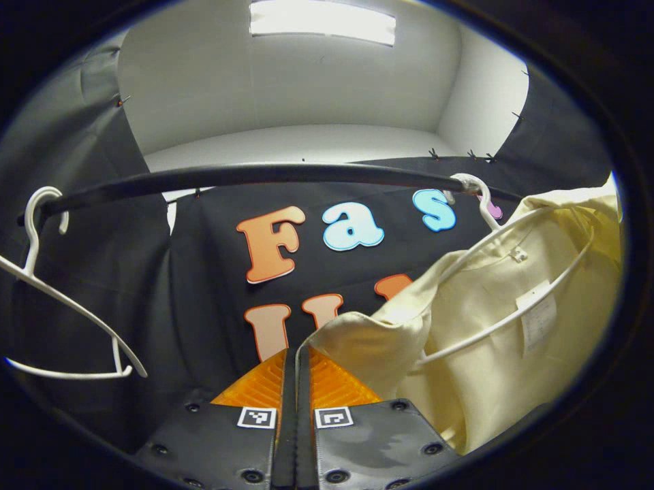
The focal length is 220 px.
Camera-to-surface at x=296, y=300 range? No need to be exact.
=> 0.7 meters
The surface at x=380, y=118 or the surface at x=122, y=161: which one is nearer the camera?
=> the surface at x=122, y=161
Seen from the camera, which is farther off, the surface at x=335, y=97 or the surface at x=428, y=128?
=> the surface at x=428, y=128
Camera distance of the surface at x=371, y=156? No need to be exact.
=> 1.9 meters
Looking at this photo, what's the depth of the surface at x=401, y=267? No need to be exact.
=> 0.7 meters
